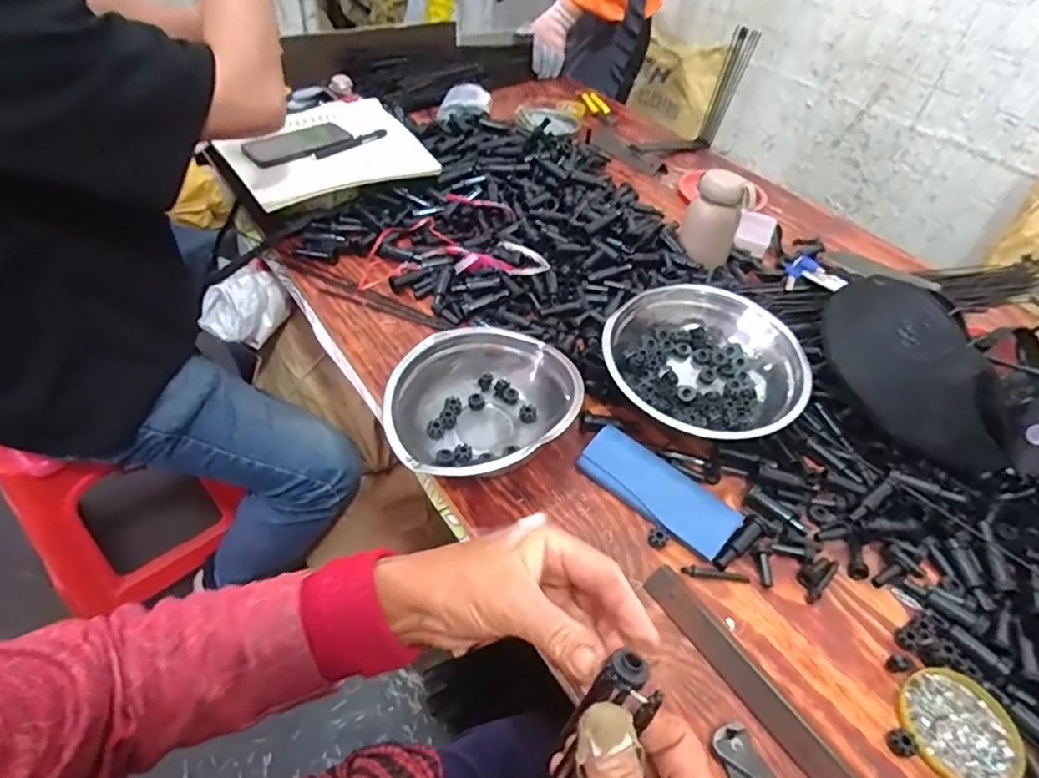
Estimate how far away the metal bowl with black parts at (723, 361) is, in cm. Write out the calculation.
Edges: (604, 362), (809, 362)
True span ≈ 23.5 cm
Span in pixels = 809 − 604 = 205 px
Focal length ≈ 580 px
Distance from the camera = focal length × true span / span in pixels = 580 × 23.5 / 205 = 66.5 cm
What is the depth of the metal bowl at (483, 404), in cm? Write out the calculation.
Edges: (382, 402), (583, 402)
True span ≈ 21.3 cm
Span in pixels = 583 − 382 = 201 px
Distance from the camera = focal length × true span / span in pixels = 580 × 21.3 / 201 = 61.5 cm
